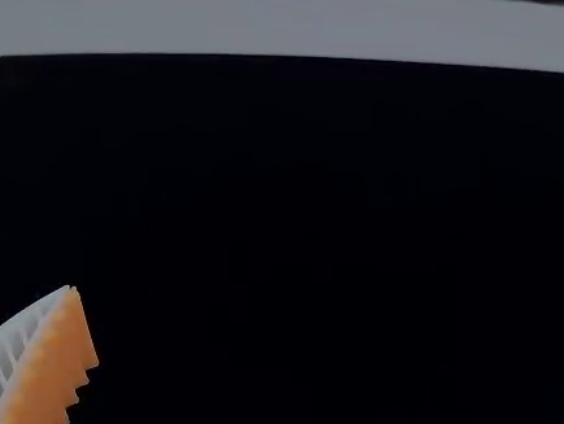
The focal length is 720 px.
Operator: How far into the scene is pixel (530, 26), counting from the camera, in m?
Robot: 0.96
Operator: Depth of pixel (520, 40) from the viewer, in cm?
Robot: 91
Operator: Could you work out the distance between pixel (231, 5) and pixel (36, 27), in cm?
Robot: 27
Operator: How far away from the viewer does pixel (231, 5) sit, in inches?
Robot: 36
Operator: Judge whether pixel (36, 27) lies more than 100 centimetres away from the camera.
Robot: no
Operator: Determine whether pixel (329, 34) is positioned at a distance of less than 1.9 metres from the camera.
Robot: yes
